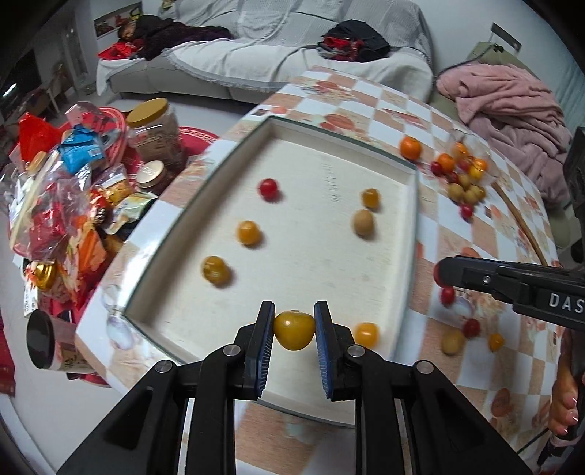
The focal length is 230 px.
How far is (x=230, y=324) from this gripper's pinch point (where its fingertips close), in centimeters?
7.6

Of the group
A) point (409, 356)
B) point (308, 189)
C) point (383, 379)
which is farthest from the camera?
point (308, 189)

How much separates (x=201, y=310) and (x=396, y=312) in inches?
6.56

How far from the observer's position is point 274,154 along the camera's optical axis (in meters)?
0.273

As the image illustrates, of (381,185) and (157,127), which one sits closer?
(381,185)

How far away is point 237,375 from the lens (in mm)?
71

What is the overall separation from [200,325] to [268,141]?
24.8cm

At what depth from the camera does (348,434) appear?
0.456 ft

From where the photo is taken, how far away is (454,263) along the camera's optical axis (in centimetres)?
12.3

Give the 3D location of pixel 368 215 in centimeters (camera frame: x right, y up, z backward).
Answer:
(7.3, 3.4, -21.2)

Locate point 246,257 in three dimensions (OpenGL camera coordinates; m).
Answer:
(-0.044, -0.007, -0.204)

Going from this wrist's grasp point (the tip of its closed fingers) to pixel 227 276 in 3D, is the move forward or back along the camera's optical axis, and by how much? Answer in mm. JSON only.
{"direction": "forward", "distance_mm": 56}

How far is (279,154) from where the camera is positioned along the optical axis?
10.80 inches

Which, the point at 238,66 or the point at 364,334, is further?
the point at 238,66

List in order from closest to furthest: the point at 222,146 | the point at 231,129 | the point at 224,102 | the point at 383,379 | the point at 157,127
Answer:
the point at 383,379, the point at 222,146, the point at 231,129, the point at 157,127, the point at 224,102

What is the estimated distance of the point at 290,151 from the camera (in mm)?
279

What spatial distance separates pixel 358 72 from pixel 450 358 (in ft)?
3.174

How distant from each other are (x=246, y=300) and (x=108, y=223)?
378mm

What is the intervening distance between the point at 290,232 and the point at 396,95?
0.485m

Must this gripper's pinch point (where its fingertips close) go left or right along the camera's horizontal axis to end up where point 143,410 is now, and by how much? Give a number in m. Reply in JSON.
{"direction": "left", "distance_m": 0.049}

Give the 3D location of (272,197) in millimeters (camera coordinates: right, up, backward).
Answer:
(-24, 56, -238)

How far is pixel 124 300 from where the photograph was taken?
17.3cm

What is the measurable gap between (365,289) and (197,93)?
1.536 m

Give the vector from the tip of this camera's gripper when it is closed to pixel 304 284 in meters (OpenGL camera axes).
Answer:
(0.009, 0.004, -0.067)

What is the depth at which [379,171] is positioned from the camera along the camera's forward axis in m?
0.275

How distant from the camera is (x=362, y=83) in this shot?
0.427 meters

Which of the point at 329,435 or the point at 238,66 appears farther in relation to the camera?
the point at 238,66
